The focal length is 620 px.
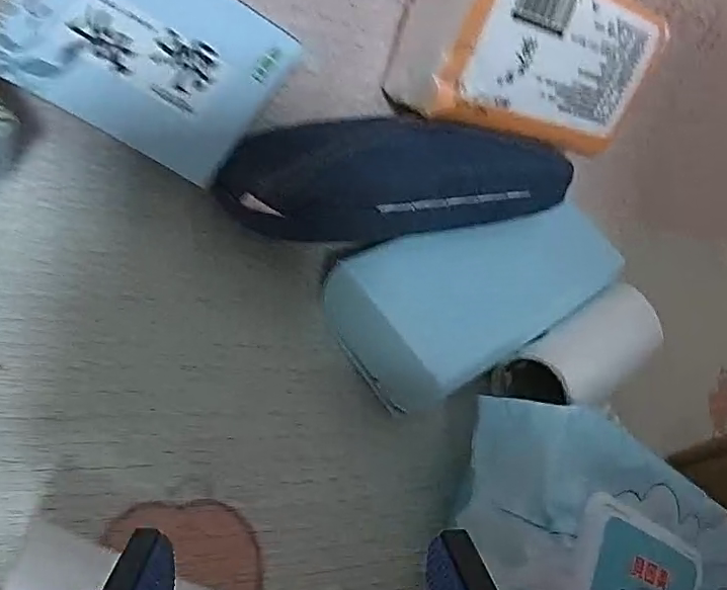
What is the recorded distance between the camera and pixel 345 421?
0.224m

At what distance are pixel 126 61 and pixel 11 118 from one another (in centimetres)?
3.9

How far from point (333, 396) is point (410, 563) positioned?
6.9cm

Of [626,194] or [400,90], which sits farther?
[626,194]

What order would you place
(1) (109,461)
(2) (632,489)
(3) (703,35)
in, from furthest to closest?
(3) (703,35) > (2) (632,489) > (1) (109,461)

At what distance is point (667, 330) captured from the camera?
1.214 ft

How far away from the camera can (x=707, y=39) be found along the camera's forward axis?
312 mm

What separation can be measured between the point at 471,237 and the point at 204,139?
113mm

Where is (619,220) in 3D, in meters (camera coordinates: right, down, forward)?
(0.161, -0.051, 0.370)

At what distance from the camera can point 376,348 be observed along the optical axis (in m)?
0.221

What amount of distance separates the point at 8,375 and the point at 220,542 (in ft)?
0.281

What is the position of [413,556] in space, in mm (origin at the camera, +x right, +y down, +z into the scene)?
(20, 97, 218)

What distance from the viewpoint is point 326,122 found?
235mm

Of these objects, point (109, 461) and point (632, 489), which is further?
point (632, 489)

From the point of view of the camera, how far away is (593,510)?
206 mm

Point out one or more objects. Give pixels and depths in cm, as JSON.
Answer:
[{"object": "orange-edged box", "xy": [536, 36], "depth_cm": 22.1}, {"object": "pale blue block", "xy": [465, 300], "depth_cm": 23.4}, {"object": "dark blue case", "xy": [404, 193], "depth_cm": 21.7}]

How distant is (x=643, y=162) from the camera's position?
1.161 ft

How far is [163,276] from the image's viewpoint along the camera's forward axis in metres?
0.207
